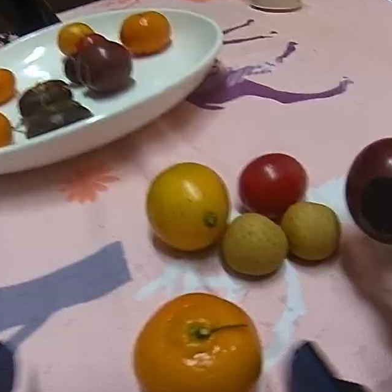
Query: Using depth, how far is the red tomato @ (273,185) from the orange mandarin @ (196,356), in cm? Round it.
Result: 9 cm
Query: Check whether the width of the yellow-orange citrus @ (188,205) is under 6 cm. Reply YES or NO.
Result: YES
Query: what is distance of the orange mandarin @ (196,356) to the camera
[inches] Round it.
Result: 4 in
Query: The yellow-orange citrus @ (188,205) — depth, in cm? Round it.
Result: 14 cm
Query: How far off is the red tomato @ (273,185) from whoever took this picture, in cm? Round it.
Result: 16 cm
